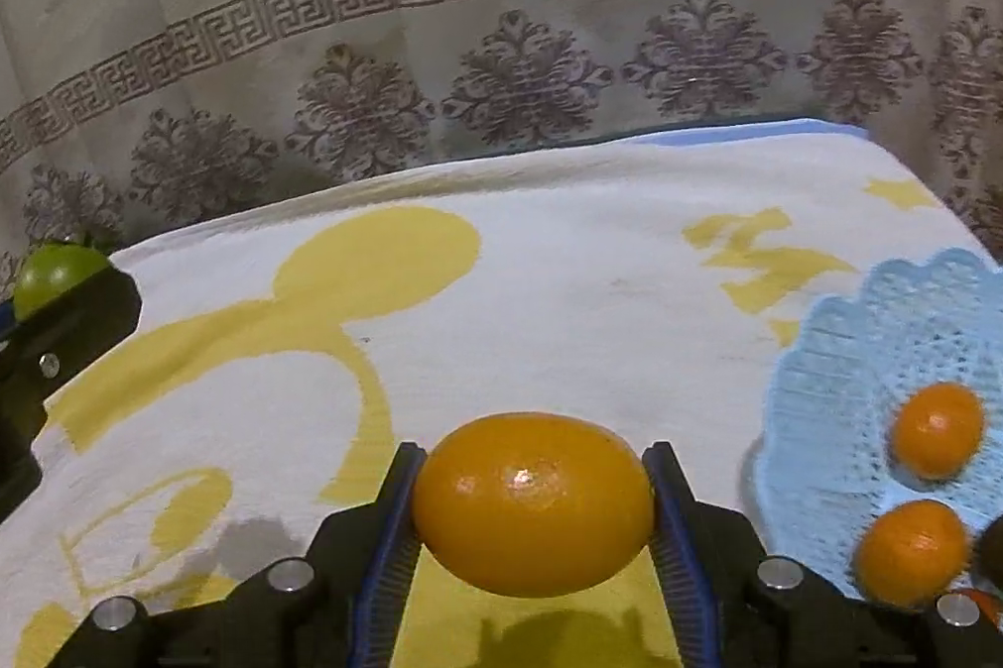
Which side of the green tomato near 54,270 is the midpoint between the green tomato near 54,270 and the orange fruit near 534,501, right or left? Format: JSON Answer: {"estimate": "right"}
In a top-to-bottom list of what's in the photo, would the green tomato near 54,270 be placed after the orange fruit near 534,501? Format: JSON Answer: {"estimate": "no"}
Using pixel coordinates with the origin at the top-left corner, does the orange fruit near 534,501 have a smaller x value than the green tomato near 54,270? Format: JSON Answer: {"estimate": "no"}
